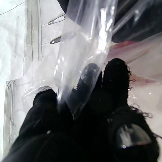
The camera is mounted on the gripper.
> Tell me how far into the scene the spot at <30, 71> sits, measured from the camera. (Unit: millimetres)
Depth: 584 mm.
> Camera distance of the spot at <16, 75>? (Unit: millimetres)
Approximately 596 mm.
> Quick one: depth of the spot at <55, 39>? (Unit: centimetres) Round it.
Around 60 cm.
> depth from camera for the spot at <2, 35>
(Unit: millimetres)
About 698 mm from the camera.
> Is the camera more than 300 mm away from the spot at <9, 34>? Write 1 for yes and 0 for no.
1
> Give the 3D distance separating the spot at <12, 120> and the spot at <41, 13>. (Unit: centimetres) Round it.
Best guess: 56 cm.
